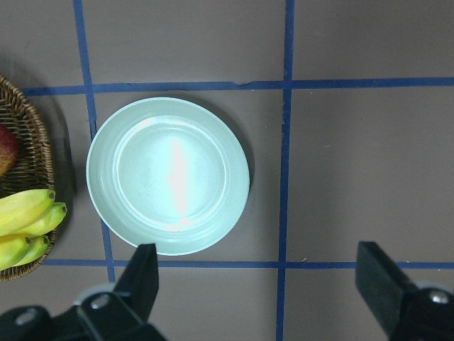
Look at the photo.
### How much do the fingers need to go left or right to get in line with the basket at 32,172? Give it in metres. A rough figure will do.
0.28 meters left

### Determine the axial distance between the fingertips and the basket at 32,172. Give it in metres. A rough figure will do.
roughly 0.26 meters

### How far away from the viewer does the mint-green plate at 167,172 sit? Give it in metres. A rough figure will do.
roughly 0.42 meters

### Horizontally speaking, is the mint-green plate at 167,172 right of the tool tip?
no

